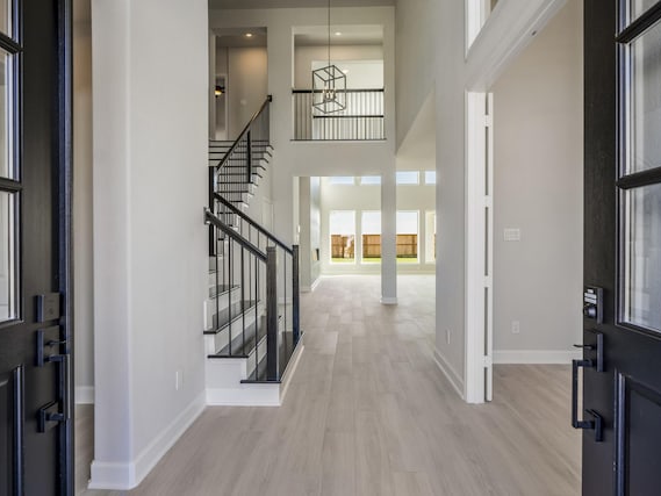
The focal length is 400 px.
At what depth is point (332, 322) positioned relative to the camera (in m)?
6.11

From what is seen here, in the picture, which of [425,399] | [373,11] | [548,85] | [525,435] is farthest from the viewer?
[373,11]

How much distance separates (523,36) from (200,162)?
2.26 metres

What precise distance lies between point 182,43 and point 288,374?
2.70 metres

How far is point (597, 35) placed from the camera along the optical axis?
1.23m

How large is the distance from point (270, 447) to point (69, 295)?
157 centimetres

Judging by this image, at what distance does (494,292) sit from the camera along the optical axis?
3.96 meters

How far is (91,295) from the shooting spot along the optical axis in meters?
3.26

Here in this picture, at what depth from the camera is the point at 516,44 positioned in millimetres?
2252

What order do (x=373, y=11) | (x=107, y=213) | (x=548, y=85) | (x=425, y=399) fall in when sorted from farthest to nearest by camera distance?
(x=373, y=11), (x=548, y=85), (x=425, y=399), (x=107, y=213)

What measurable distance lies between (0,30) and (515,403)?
348cm

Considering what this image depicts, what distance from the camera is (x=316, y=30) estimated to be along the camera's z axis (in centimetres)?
818

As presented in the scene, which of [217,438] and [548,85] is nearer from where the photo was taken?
[217,438]

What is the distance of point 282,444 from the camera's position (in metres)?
2.45

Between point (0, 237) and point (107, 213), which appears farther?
point (107, 213)

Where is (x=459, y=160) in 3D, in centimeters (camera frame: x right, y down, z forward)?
(106, -72, 322)

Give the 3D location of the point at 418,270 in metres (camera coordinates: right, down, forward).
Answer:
(3.23, 0.80, 14.34)

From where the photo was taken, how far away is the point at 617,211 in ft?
3.76

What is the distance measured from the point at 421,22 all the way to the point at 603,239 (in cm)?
465

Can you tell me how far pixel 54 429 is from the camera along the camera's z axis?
1321 mm

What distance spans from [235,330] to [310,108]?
6.87 m

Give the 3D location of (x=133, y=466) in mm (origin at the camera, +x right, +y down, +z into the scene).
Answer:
(-1009, 1119, 2062)

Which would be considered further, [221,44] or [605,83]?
[221,44]
